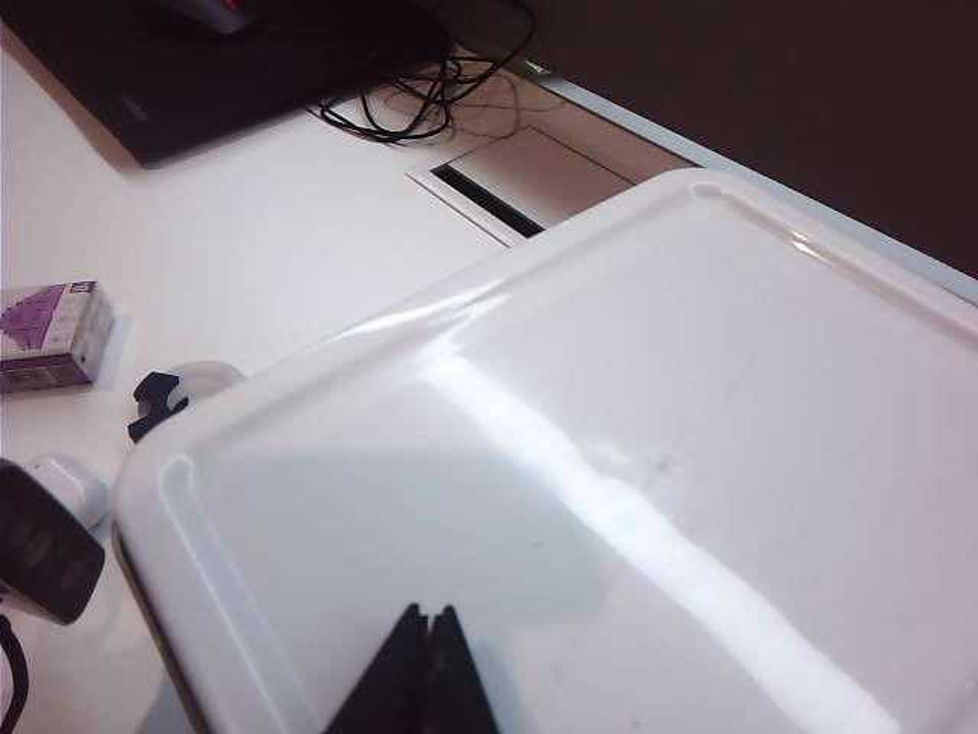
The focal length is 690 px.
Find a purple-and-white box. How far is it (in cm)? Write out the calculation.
Position in the image: (55, 328)
Endpoints: (50, 286), (60, 385)
Span in pixels = √((60 − 50)² + (385 − 286)²) = 100 px
Real span ≈ 5.3 cm
Depth = focal length × real span ÷ span in pixels = 690 × 5.3 ÷ 100 = 36.6 cm
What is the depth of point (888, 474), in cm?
14.9
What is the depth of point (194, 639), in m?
0.119
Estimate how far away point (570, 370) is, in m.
0.164
